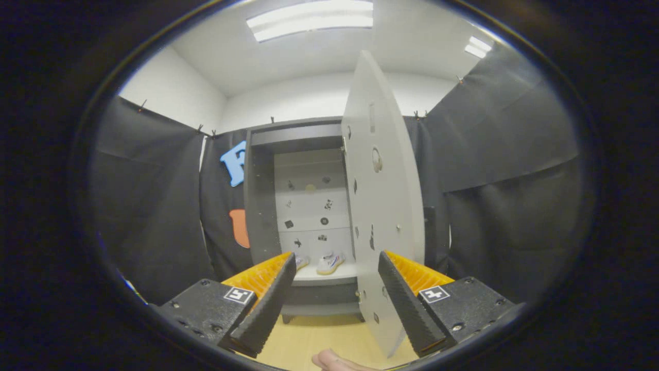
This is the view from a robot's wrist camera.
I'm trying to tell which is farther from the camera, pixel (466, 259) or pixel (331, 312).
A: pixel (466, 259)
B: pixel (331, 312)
A
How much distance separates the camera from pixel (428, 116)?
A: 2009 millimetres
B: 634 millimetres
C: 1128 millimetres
C
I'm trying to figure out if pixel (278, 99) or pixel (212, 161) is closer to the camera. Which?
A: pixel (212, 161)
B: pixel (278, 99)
A
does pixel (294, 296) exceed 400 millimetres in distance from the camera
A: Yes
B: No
A
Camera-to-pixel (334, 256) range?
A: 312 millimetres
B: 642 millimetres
B
